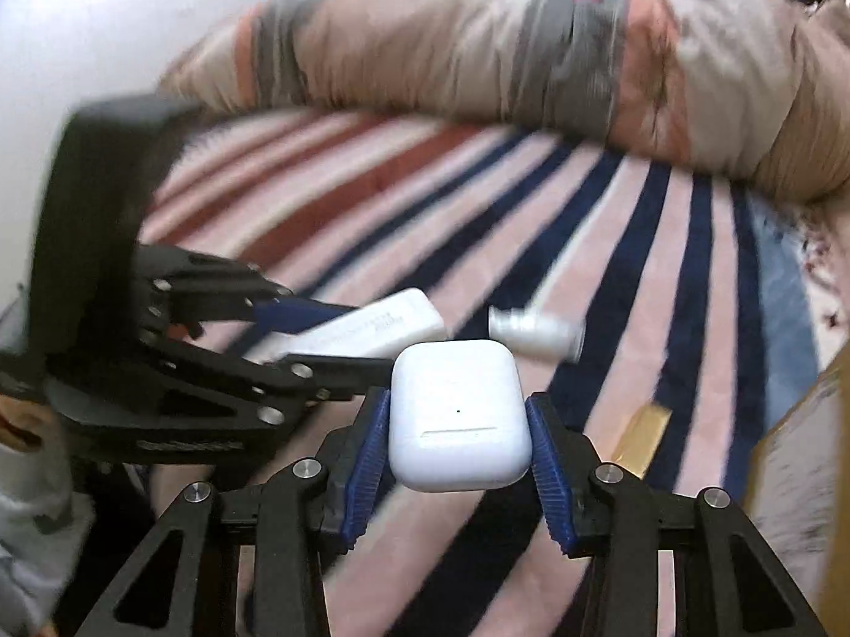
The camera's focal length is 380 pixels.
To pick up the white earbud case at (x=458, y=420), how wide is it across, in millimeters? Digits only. 40
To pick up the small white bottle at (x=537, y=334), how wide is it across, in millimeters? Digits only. 30
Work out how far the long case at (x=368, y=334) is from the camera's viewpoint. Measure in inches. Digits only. 6.7
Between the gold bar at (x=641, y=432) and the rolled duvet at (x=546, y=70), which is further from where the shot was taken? rolled duvet
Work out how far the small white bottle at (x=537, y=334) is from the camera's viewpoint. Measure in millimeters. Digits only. 229
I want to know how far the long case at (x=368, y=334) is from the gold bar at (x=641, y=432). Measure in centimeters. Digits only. 15.2
